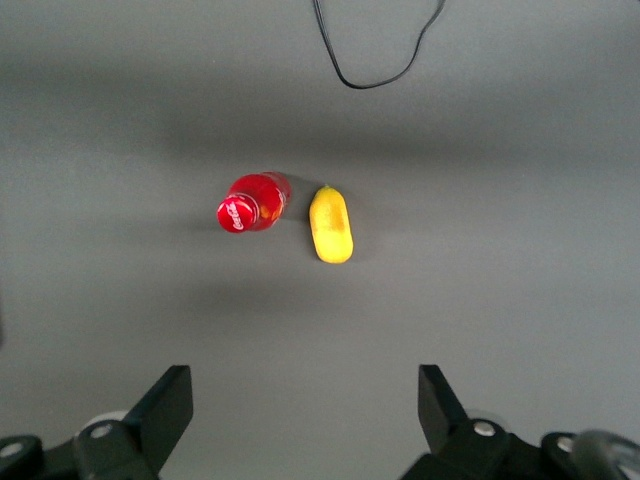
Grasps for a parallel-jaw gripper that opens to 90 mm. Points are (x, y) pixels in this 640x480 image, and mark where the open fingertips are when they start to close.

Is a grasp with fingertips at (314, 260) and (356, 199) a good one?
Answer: Yes

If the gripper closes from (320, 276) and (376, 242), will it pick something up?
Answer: No

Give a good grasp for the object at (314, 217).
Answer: [[316, 259], [341, 185]]

